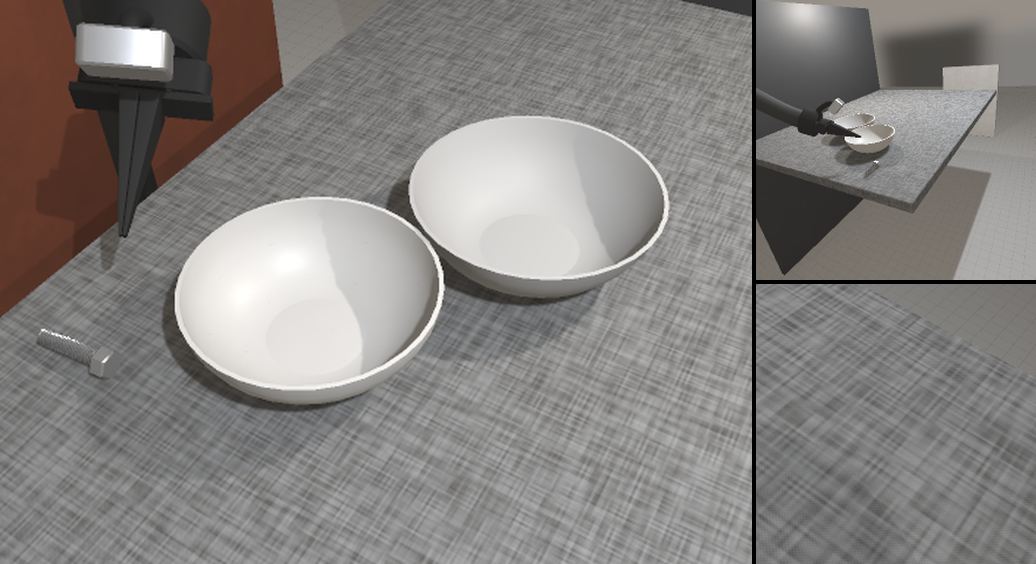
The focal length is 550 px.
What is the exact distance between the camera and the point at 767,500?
0.20 metres

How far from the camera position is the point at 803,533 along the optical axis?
0.20 metres

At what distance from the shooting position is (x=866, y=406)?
9.98 inches

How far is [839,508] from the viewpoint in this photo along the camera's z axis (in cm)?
21.1

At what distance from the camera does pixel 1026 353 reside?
1.66m

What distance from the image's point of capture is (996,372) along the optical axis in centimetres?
29.4

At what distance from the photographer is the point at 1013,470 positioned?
0.814 feet

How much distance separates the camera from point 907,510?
219mm
